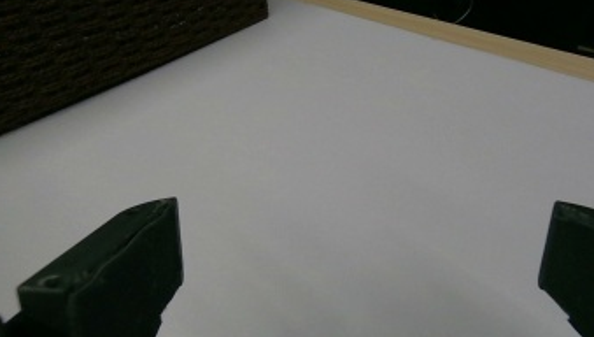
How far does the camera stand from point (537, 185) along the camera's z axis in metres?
0.24

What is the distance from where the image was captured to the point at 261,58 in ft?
1.39

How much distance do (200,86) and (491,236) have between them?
0.30 m

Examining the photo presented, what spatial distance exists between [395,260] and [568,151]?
163 millimetres

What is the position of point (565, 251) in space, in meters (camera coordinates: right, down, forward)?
(0.059, 0.018, 0.079)

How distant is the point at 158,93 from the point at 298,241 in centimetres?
23.9

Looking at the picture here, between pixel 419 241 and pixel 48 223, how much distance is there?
0.824ft

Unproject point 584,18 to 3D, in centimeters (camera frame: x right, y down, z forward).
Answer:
(94.8, -49.5, 120.6)

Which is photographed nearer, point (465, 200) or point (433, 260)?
point (433, 260)

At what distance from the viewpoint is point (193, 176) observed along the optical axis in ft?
0.96

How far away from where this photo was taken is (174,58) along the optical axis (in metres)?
0.44

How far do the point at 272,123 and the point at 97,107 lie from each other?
0.594ft

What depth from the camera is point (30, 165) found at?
32.5 cm

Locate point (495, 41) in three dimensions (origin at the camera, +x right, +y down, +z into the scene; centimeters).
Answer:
(24.0, -15.4, 45.0)

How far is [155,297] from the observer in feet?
0.26

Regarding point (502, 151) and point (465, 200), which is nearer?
point (465, 200)

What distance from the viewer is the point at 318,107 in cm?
34.2

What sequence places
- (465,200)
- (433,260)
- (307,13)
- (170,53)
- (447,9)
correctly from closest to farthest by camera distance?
(433,260) → (465,200) → (170,53) → (307,13) → (447,9)

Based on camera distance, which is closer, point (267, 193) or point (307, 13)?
point (267, 193)

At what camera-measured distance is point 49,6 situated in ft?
1.11

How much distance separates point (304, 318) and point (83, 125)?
0.928ft

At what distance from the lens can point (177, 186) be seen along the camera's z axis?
0.29 metres

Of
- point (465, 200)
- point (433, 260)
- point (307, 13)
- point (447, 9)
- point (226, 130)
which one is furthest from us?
point (447, 9)
